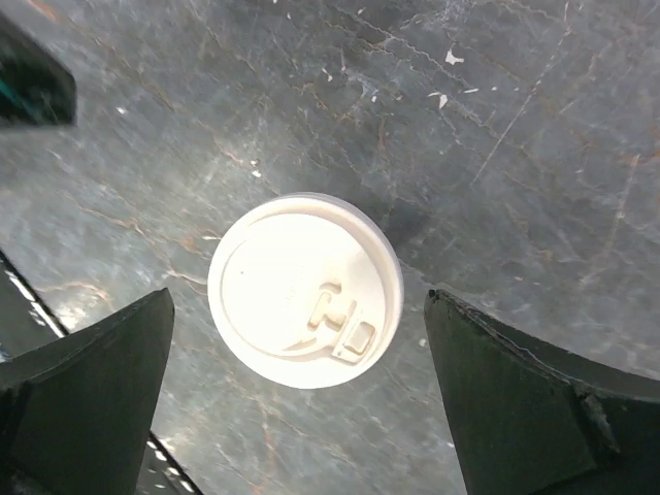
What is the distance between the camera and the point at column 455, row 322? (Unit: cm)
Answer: approximately 12.3 centimeters
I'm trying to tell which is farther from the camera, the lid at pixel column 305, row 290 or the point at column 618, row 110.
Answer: the point at column 618, row 110
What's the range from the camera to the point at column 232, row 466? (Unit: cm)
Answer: approximately 35.2 centimeters
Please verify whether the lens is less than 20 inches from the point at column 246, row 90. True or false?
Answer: true
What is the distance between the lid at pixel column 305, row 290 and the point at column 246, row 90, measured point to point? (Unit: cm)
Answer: approximately 16.7 centimeters
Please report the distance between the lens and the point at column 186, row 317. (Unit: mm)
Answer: approximately 334 millimeters
